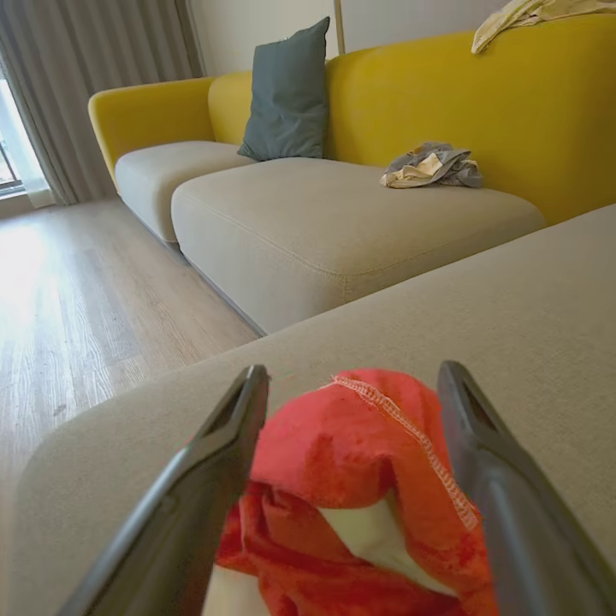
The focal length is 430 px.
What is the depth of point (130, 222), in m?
2.246
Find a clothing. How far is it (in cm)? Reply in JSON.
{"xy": [435, 163], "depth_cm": 89.6}
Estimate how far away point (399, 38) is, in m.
1.373
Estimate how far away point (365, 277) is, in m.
0.669
